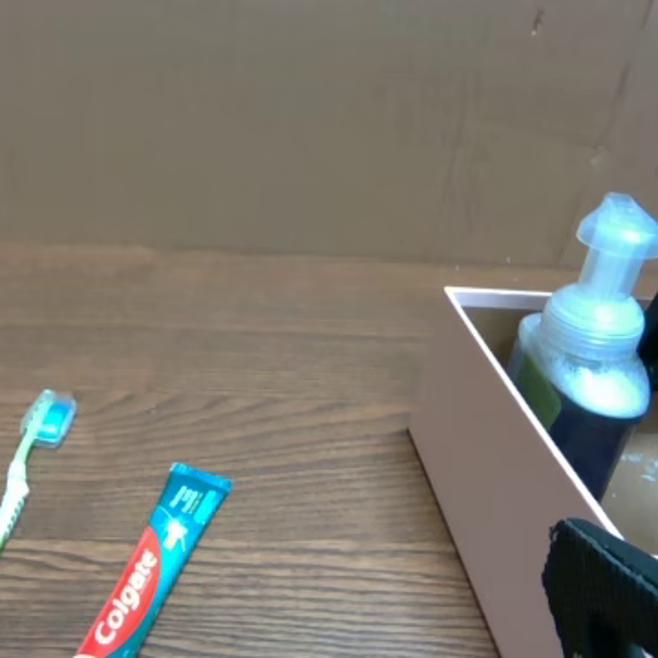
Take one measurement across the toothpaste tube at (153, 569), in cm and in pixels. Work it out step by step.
True size ≈ 2.2 cm
Opposite edges: (131, 558), (175, 580)
Size in the image = √((175 − 131)² + (580 − 558)²) = 49 px
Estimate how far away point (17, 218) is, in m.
0.591
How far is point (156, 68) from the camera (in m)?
0.522
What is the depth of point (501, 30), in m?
0.518
